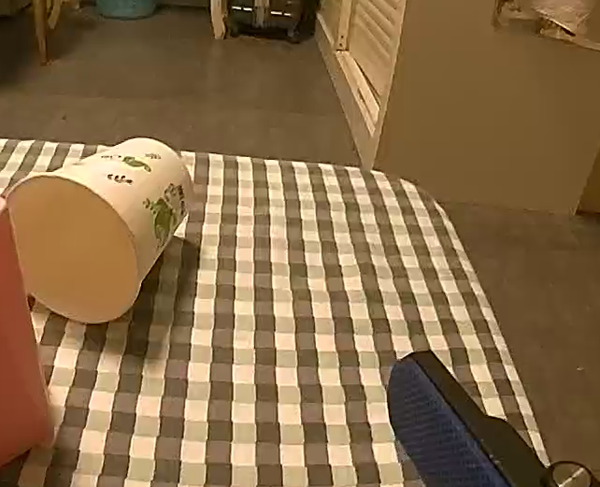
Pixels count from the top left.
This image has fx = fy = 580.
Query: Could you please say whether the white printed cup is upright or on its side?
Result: The white printed cup is lying on its side.
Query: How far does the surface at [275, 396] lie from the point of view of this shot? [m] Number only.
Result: 0.238
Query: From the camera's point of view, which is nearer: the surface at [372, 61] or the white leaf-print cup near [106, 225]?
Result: white leaf-print cup near [106, 225]
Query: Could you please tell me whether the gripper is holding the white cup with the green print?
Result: No, the white cup is resting on the cloth-covered surface and isn't being held.
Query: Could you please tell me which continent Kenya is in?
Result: Kenya is in Africa.
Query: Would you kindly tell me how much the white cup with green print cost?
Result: I'm sorry, but I can't tell the cup's price from a photo.
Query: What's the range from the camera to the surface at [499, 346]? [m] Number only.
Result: 0.283
